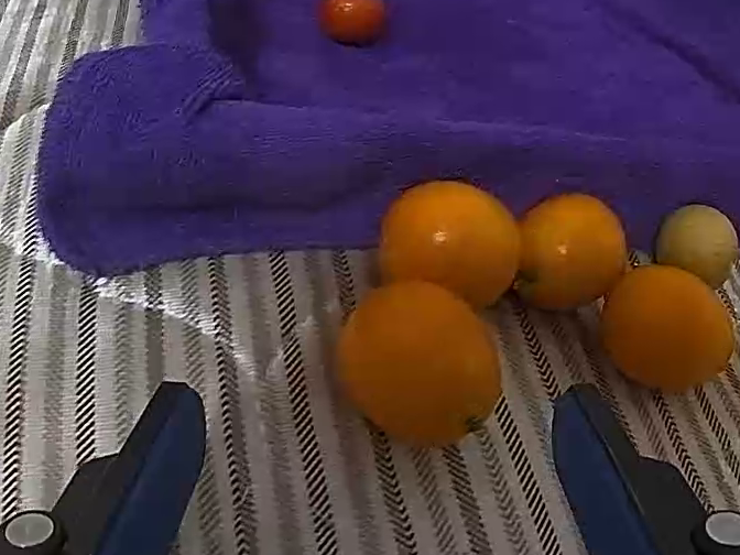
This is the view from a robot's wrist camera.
[request] Is the width of the small orange at (419, 369) small enough for fingers that open to 2 inches? (yes/no)
[reply] yes
[request] Is the small orange at (419, 369) sitting left or right of the purple towel at (553, 51) in the photo?
[reply] left
[request] The small red fruit at (350, 11) is the destination. Which way should the purple towel at (553, 51) be pushed: left or right?
[reply] left
[request] in terms of distance from the camera, is the small orange at (419, 369) farther or closer than the small red fruit at (350, 11)?
[reply] closer
[request] Imagine the robot picked up the small orange at (419, 369) and placed it at the purple towel at (553, 51). Would it have moved the object closer to the camera or farther from the camera?
[reply] farther
[request] Starting at the small red fruit at (350, 11) in the picture, would you move down or up to reach the small orange at (419, 369)?
[reply] down
[request] In the image, does the small orange at (419, 369) appear up or down from the purple towel at (553, 51)?
[reply] down
